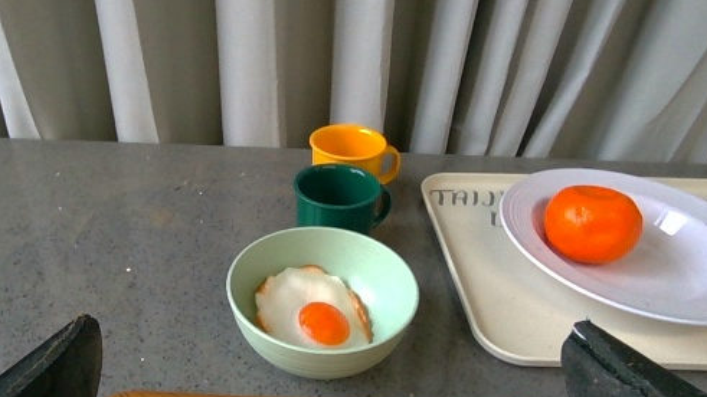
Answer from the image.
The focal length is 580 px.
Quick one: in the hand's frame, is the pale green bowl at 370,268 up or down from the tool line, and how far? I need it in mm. 185 mm down.
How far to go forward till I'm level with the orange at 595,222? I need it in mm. Approx. 326 mm.
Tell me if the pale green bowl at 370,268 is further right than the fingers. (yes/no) Yes.
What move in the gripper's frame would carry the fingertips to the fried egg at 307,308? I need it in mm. 15 mm right, 196 mm down and 248 mm forward.
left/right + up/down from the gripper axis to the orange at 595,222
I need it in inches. 10.0 in right and 6.7 in down.
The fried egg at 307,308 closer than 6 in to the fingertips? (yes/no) No.
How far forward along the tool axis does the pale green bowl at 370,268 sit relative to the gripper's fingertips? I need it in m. Approx. 0.283 m.
